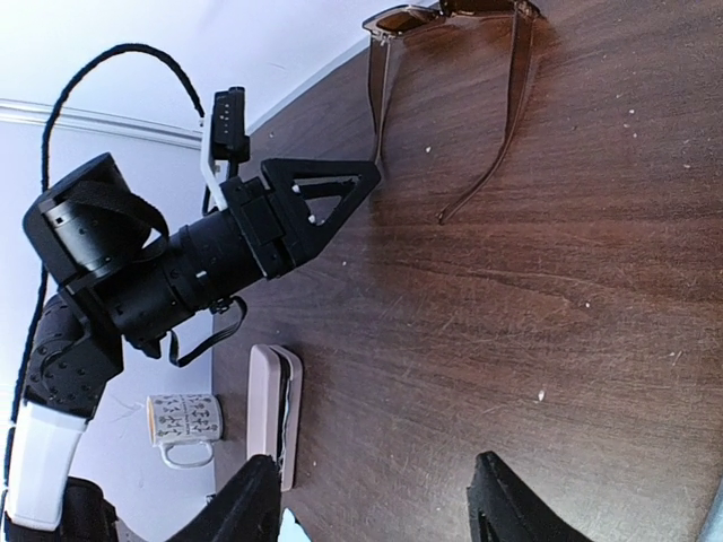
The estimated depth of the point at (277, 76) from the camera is 453 mm.
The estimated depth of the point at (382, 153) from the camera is 304 mm.
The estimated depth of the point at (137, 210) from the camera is 197 mm.
